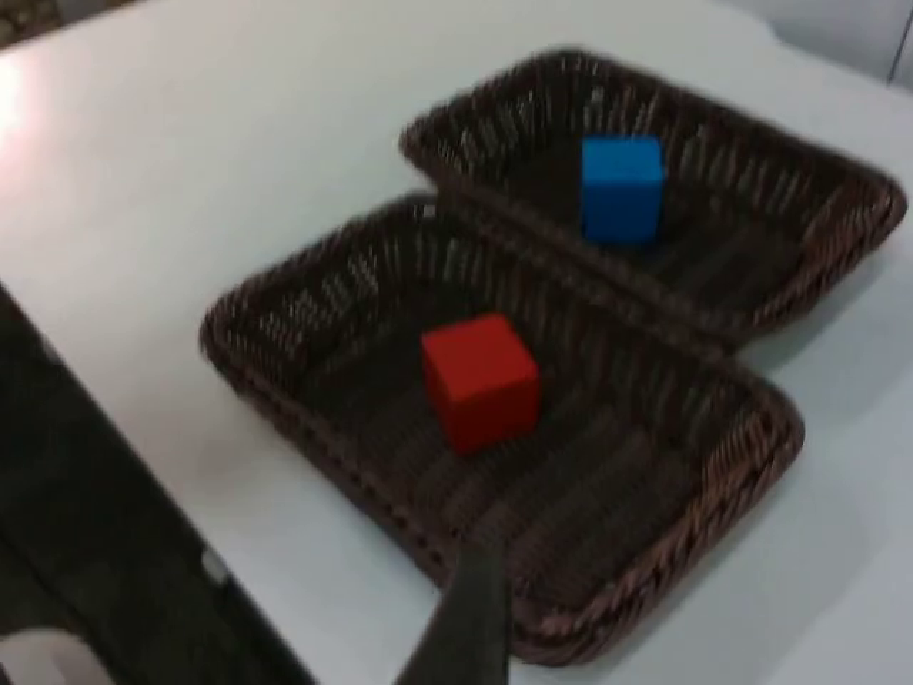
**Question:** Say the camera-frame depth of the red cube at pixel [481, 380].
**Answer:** 44.3 centimeters

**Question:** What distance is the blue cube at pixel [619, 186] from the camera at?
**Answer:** 54.9 centimeters

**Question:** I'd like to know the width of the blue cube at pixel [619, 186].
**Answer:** 5.1 centimeters

